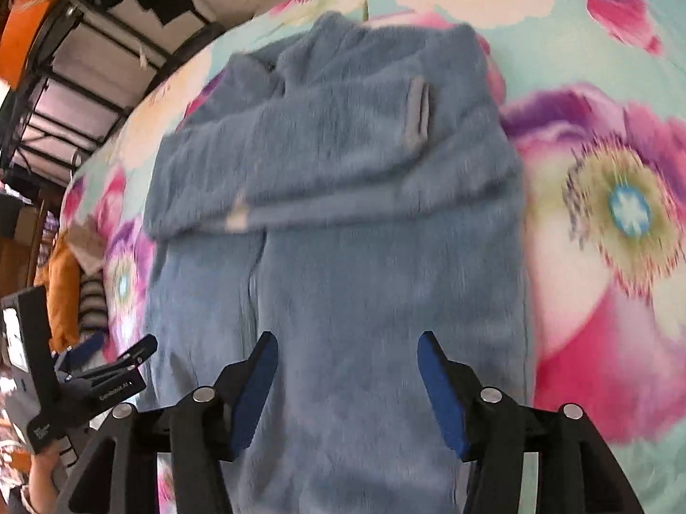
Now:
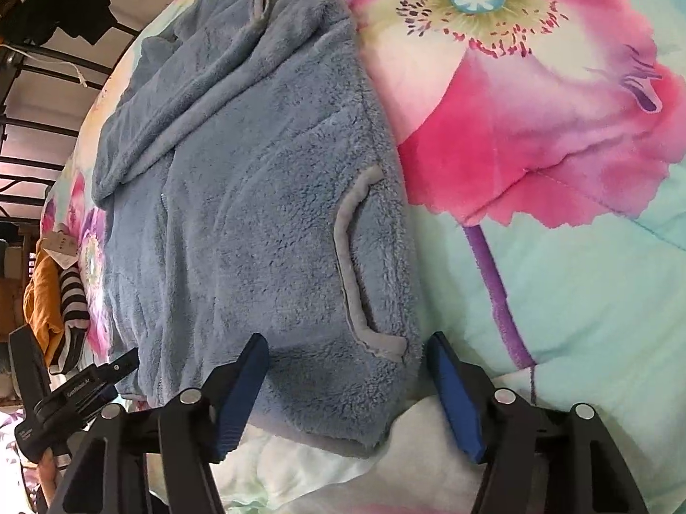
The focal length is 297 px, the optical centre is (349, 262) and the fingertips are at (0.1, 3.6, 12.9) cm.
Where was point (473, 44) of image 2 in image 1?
[616, 274]
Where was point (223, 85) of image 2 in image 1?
[359, 199]
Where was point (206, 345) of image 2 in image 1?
[302, 471]
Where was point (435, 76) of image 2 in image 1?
[581, 304]
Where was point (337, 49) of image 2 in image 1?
[510, 234]
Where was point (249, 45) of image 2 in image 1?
[403, 165]
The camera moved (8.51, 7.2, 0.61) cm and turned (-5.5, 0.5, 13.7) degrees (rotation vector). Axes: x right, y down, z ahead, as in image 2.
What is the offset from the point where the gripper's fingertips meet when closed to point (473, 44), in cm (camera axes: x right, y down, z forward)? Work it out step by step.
Same point in image 1: (616, 274)
Lens distortion: too large to triangulate
Depth ~ 11.1 cm
Right of the camera ~ 6.3 cm
Down from the camera ~ -11.1 cm
Offset = (right, down, depth) - fingertips = (6.3, -11.1, 11.1) - (0.1, 3.6, 12.9) = (6.2, -14.7, -1.8) cm
Would the fingertips close on that exact spot? no
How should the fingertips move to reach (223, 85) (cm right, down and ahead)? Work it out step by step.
Same point in image 1: (359, 199)
Lens distortion: too large to triangulate
Depth ~ 17.8 cm
Right of the camera ~ -9.5 cm
Down from the camera ~ -13.3 cm
Offset = (right, down, depth) - fingertips = (-9.5, -13.3, 17.8) - (0.1, 3.6, 12.9) = (-9.6, -16.9, 4.9) cm
Would the fingertips close on that exact spot? no
